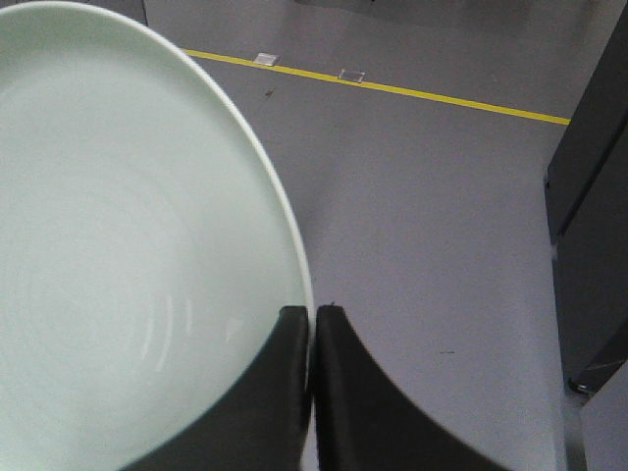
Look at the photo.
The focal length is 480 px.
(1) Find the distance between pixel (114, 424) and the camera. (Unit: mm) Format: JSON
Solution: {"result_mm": 154}
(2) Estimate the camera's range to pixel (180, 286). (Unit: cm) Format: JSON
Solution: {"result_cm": 15.3}
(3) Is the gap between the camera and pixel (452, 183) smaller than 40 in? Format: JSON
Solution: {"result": false}
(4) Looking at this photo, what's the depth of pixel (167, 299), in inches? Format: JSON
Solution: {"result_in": 6.1}
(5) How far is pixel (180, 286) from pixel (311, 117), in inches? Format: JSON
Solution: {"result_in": 67.2}
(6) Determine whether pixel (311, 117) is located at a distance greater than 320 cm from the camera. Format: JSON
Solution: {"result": false}
